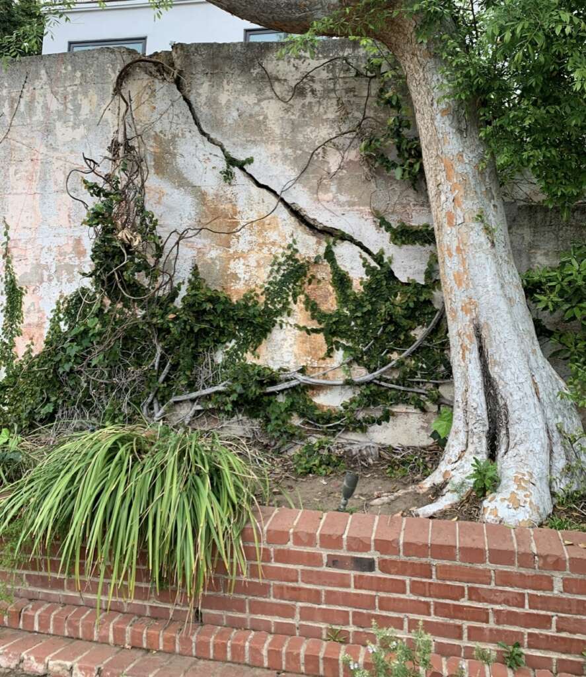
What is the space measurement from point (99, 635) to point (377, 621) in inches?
52.7

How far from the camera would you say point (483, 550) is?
223cm

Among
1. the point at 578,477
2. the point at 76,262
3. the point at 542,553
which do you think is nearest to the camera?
the point at 542,553

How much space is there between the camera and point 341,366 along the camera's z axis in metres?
3.85

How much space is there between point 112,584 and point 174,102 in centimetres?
341

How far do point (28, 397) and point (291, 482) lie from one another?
7.16 ft

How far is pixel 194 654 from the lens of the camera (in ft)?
8.06

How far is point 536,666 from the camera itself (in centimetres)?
219

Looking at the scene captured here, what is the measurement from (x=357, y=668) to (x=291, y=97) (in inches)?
143

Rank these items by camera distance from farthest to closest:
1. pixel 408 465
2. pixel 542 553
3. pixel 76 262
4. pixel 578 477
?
pixel 76 262 > pixel 408 465 > pixel 578 477 > pixel 542 553

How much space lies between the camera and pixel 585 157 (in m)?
3.08

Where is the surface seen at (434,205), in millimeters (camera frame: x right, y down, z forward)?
(845, -792, 3189)

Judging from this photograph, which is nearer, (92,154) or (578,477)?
(578,477)

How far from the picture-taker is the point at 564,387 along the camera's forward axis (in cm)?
305

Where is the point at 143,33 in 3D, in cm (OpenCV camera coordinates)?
(-298, -609, 1065)

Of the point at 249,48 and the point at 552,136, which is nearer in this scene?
the point at 552,136

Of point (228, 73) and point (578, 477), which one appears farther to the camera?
point (228, 73)

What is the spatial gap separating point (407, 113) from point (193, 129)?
1.61 metres

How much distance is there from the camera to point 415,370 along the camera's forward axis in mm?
3742

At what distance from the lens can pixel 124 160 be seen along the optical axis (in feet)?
13.2

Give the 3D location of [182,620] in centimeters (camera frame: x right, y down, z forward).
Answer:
(-53, 135, 255)

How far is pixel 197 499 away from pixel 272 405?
1.45 metres

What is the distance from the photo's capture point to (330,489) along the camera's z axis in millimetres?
3230
